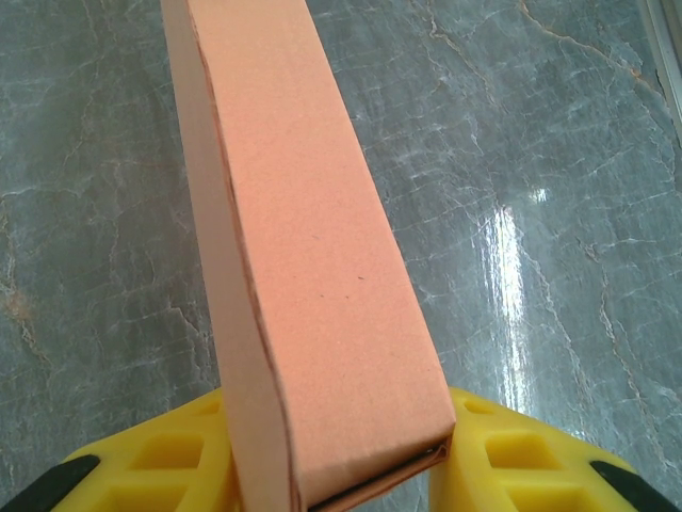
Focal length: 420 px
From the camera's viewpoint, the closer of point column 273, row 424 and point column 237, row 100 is point column 273, row 424.
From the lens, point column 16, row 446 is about 18.0 centimeters away.
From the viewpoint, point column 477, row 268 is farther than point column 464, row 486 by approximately 15.8 centimeters.
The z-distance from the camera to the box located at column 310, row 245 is 7.9 centimeters.
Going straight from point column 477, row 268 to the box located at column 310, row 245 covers 15.8 centimeters.
